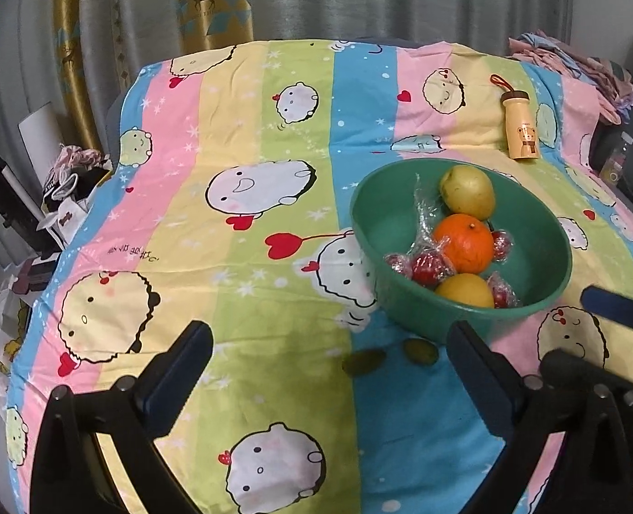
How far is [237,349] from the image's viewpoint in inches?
8.56

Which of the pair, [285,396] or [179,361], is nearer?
[179,361]

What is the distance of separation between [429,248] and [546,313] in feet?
0.467

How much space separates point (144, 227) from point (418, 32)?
984 millimetres

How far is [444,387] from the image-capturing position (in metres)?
0.179

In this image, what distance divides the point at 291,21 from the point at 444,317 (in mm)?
865

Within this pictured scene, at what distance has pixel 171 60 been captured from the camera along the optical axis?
423mm

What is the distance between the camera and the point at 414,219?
29.5cm

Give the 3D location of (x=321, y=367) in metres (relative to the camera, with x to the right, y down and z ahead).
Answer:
(0.003, 0.086, 0.204)

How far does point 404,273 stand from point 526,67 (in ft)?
2.095

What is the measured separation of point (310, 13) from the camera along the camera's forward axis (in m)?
0.599

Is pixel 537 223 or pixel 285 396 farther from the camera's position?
pixel 537 223

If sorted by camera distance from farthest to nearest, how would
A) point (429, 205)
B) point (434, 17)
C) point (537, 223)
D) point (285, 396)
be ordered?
1. point (434, 17)
2. point (429, 205)
3. point (537, 223)
4. point (285, 396)

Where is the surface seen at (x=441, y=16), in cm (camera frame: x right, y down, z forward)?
(41.3, -82.0, 61.2)

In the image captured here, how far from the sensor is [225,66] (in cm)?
41.0

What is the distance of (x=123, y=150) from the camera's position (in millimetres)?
434

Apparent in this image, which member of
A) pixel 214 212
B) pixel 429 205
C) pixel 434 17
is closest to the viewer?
pixel 429 205

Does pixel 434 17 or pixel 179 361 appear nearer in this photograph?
pixel 179 361

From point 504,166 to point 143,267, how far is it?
57.8 centimetres

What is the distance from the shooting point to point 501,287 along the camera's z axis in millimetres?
200

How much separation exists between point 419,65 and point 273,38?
1.693ft

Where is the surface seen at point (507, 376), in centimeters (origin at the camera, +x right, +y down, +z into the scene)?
(5.7, 3.7, 6.4)

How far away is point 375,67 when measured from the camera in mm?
414
